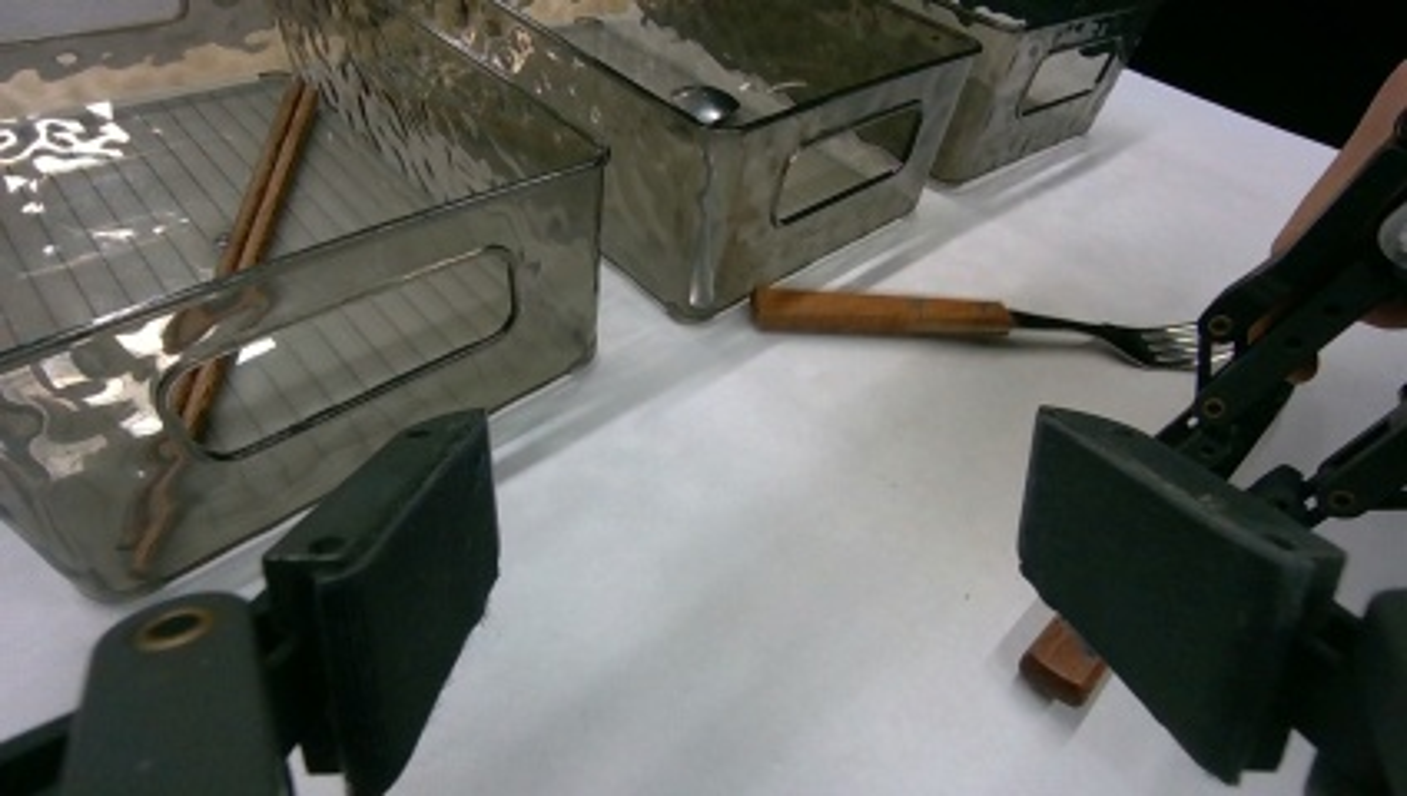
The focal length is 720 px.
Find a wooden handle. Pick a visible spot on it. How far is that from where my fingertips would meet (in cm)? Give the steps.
Where the fingertips would meet: pixel (768, 440), depth ≈ 11.2 cm
Wooden handle: pixel (788, 310), depth ≈ 26.3 cm
Forward = object depth - fingertip depth = 26.3 - 11.2 = 15.1 cm
Right of the fingertips ≈ 2.2 cm
Down from the fingertips ≈ -3.9 cm
Total distance = sqrt(forward^2 + right^2 + down^2) = sqrt(15.1^2 + 2.2^2 + (-3.9)^2) = 15.7 cm
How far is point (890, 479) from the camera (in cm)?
22.5
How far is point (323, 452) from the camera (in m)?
0.182
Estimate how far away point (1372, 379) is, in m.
0.294
